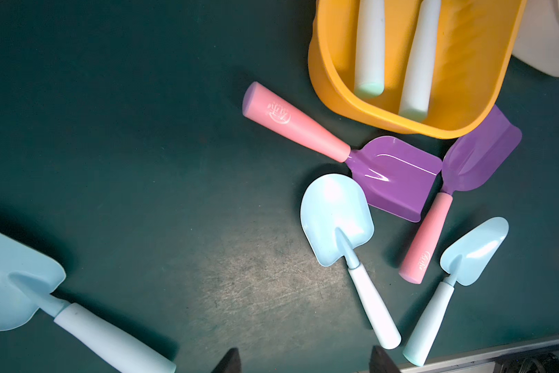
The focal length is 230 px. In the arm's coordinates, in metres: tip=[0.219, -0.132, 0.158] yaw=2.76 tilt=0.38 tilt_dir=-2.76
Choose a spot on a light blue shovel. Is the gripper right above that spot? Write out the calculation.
Light blue shovel: at (336, 219)
Where the gripper would land: (266, 234)
Error right in the picture ≈ 0.070 m
Error up in the picture ≈ 0.012 m
Picture right, in the arm's axes = (cos(yaw), sin(yaw)) = (cos(2.76), sin(2.76)) = (-0.928, 0.372)
Picture up, in the arm's axes = (-sin(yaw), cos(yaw)) = (-0.372, -0.928)
Move = error right × picture right + error up × picture up = 0.070 × (-0.928, 0.372) + 0.012 × (-0.372, -0.928) = (-0.069, 0.015) m
New position = tip + move = (0.219, -0.132) + (-0.069, 0.015) = (0.150, -0.117) m
Distance to move = √((-0.069)² + 0.015²) = 0.071 m
Lined up (within 0.02 m)? 0.071 ≥ 0.02, so no
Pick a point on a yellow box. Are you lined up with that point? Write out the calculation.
Yellow box: at (479, 19)
Where the gripper would land: (266, 234)
Error right in the picture ≈ 0.196 m
Error up in the picture ≈ 0.184 m
Picture right, in the arm's axes = (cos(yaw), sin(yaw)) = (cos(2.76), sin(2.76)) = (-0.928, 0.372)
Picture up, in the arm's axes = (-sin(yaw), cos(yaw)) = (-0.372, -0.928)
Move = error right × picture right + error up × picture up = 0.196 × (-0.928, 0.372) + 0.184 × (-0.372, -0.928) = (-0.250, -0.098) m
New position = tip + move = (0.219, -0.132) + (-0.250, -0.098) = (-0.031, -0.230) m
Distance to move = √((-0.250)² + (-0.098)²) = 0.269 m
Lined up (within 0.02 m)? 0.269 ≥ 0.02, so no
